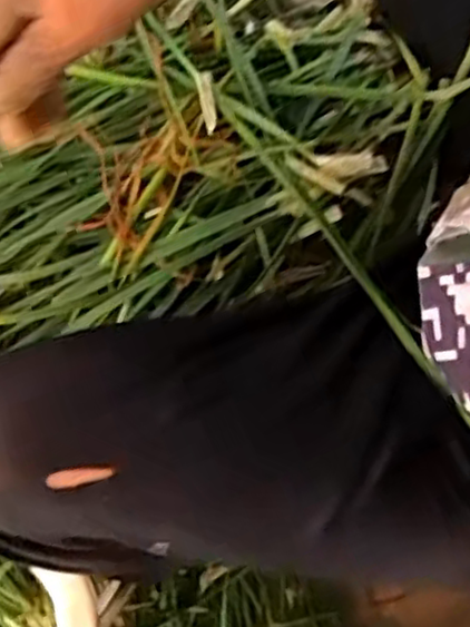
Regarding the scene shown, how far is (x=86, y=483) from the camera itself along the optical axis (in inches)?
13.34

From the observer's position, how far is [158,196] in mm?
526

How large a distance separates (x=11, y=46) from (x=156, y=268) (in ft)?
0.62

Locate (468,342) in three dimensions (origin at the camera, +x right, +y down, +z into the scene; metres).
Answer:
(0.091, 0.013, 0.322)

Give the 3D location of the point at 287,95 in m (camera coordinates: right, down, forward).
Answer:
(0.033, -0.148, 0.545)

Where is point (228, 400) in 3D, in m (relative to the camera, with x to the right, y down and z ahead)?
(-0.004, 0.043, 0.380)

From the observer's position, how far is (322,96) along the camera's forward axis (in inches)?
21.52

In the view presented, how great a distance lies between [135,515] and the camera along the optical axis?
13.68 inches

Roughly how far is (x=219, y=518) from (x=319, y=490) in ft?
0.16

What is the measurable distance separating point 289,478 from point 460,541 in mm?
108

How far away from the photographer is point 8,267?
535mm

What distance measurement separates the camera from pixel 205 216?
1.732ft

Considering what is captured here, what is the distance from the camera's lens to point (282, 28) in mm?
560

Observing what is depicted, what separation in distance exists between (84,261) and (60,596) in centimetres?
22.2

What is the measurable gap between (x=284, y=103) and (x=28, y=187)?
0.615 ft

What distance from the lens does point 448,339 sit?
0.33m

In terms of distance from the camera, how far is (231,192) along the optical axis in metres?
0.53
